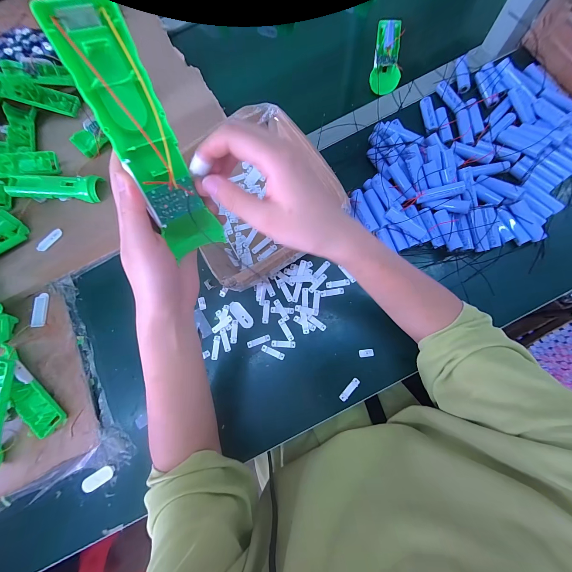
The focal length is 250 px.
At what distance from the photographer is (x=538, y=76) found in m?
0.43

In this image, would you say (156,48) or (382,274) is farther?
(156,48)

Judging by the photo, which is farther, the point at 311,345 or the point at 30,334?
the point at 30,334

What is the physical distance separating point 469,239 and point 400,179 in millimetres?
141

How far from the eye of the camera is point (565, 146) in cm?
39.3

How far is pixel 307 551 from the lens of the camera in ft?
0.70

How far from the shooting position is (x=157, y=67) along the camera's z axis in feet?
1.71

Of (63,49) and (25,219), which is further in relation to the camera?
(25,219)

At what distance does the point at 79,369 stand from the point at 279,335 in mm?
327

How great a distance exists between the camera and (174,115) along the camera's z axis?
496mm

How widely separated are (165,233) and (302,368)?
0.896 ft

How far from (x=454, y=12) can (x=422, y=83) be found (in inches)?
14.98

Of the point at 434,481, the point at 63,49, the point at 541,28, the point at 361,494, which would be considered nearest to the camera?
the point at 63,49

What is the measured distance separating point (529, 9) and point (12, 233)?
0.95m

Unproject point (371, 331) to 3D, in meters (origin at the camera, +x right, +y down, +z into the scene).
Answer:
(0.130, 0.069, 0.381)

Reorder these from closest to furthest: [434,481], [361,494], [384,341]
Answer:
[434,481] → [361,494] → [384,341]

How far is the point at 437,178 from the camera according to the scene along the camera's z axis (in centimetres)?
39.8

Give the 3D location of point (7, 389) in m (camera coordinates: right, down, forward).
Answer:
(-0.410, 0.153, 0.371)

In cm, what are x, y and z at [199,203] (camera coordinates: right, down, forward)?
(-7.2, -6.9, 21.0)

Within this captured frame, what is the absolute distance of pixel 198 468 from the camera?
0.916ft

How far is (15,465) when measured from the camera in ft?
1.25

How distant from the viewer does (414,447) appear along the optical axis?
0.28m

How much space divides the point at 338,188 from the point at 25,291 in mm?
562
